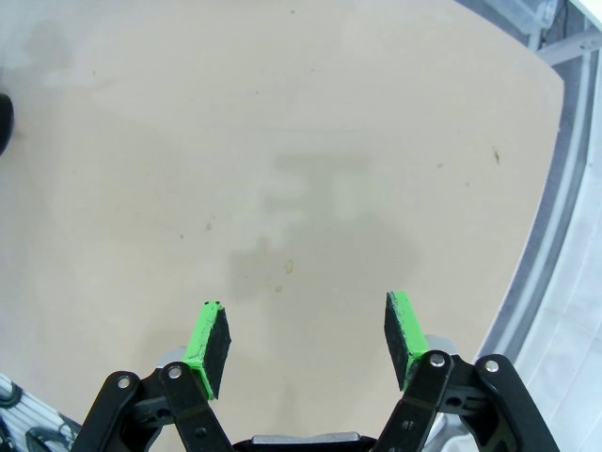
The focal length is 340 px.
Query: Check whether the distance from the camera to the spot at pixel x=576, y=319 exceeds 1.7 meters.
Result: no
